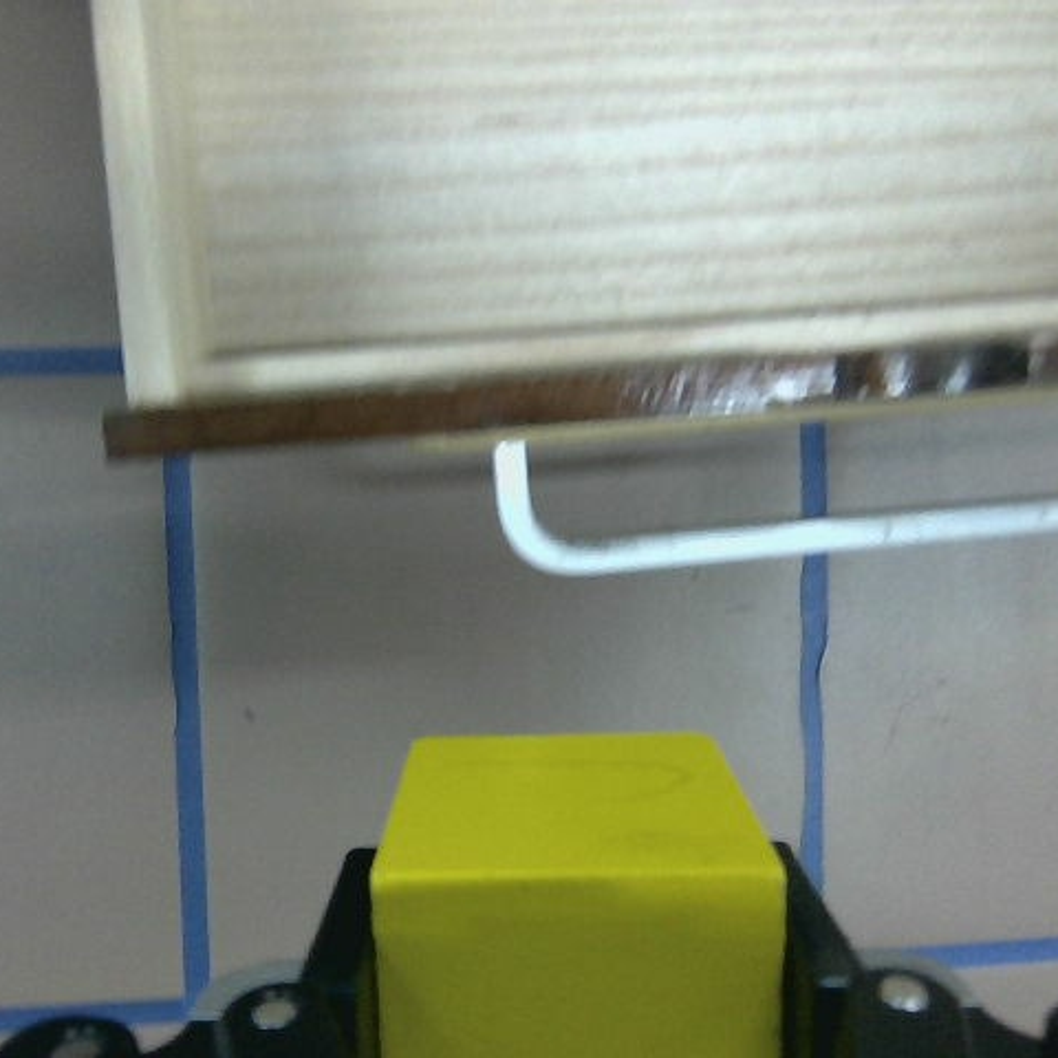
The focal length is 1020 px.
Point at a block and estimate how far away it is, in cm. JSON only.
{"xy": [578, 891], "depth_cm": 12.5}
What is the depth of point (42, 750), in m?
0.387
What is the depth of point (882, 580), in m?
0.407
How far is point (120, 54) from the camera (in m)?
0.225
